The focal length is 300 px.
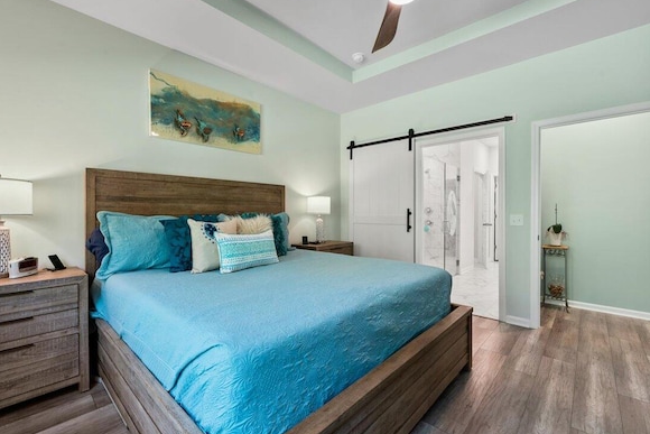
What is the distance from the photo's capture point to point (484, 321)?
3264 mm

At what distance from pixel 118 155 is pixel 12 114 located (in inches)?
25.3

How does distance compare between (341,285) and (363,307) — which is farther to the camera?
(341,285)

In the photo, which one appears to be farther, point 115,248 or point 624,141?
point 624,141

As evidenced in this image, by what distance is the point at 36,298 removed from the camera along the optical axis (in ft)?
5.65

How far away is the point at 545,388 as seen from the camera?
2.02m

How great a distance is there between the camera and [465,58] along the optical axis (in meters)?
2.98

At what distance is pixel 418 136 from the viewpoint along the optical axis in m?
3.79

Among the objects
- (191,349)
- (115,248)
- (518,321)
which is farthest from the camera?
(518,321)

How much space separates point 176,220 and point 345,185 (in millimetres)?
2820

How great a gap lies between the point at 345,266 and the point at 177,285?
1133 mm

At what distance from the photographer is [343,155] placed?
464 centimetres

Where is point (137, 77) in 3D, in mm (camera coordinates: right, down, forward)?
(-1598, -1181, 2503)

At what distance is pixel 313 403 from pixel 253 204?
2549 mm

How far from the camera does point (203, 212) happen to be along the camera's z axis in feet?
9.56

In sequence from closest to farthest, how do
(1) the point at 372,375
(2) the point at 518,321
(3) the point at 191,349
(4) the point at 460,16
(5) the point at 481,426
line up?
(3) the point at 191,349
(1) the point at 372,375
(5) the point at 481,426
(4) the point at 460,16
(2) the point at 518,321

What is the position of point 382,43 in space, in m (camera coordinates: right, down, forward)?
(0.41, -1.24, 2.17)

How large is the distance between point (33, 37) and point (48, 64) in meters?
0.18

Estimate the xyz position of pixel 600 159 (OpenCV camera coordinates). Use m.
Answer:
(3.14, -0.66, 3.58)

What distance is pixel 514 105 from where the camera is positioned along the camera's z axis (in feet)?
10.3

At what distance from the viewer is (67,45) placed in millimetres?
2167

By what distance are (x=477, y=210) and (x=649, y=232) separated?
3232mm

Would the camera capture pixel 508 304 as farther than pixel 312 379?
Yes
